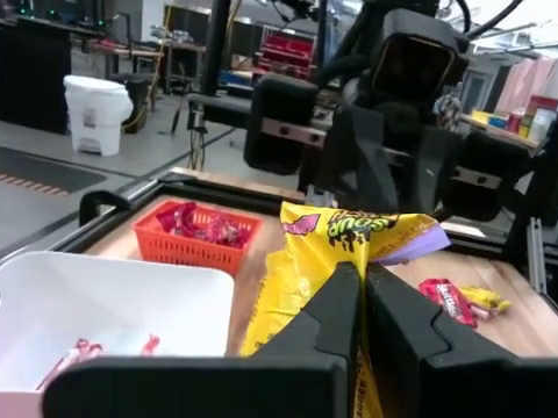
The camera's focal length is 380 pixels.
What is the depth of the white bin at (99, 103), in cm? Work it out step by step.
Actual size ≈ 64.5 cm
Edge pixels: (88, 150), (101, 79)
Size in pixels = √((101 - 88)² + (150 - 79)²) = 72 px
Depth = focal length · actual size / size in pixels = 380 · 64.5 / 72 = 340.4 cm
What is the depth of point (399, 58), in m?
0.233
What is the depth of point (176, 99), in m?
5.102
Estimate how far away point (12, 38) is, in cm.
340.0
